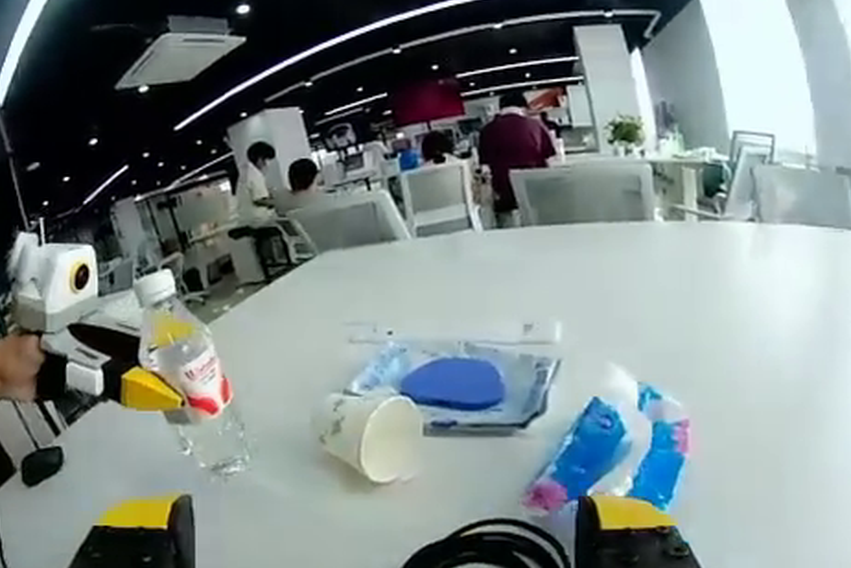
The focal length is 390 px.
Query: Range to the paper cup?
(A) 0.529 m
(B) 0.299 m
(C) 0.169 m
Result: B
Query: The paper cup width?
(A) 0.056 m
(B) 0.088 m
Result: B
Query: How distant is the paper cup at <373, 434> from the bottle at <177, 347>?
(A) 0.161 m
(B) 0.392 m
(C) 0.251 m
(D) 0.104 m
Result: A
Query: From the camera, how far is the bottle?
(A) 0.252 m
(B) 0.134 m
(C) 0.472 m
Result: A
